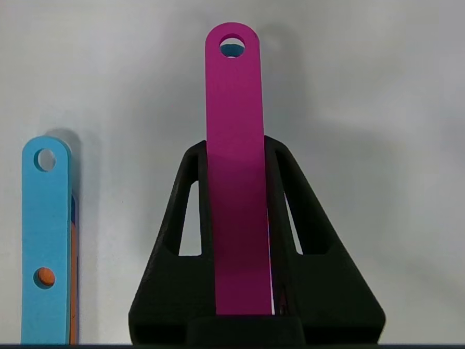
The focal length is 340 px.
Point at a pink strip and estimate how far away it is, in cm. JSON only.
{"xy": [234, 111], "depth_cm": 11.8}
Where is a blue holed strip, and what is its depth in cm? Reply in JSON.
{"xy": [45, 185], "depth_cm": 14.0}
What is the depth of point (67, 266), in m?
0.142
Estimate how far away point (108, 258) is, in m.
0.152
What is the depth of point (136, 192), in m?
0.149
